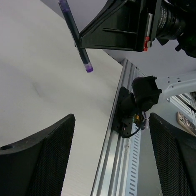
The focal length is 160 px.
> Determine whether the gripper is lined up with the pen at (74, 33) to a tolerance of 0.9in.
No
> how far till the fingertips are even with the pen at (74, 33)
About 3.6in
